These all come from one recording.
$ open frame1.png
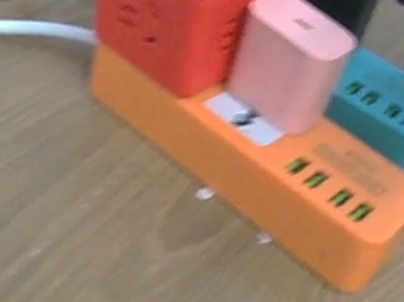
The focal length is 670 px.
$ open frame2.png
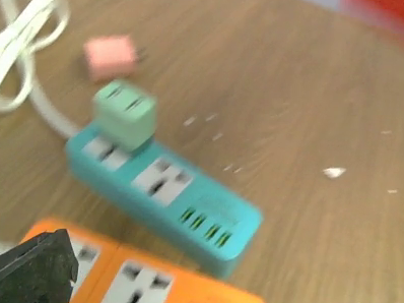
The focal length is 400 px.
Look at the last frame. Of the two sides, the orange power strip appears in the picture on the left.
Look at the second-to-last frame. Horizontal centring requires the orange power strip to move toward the left.
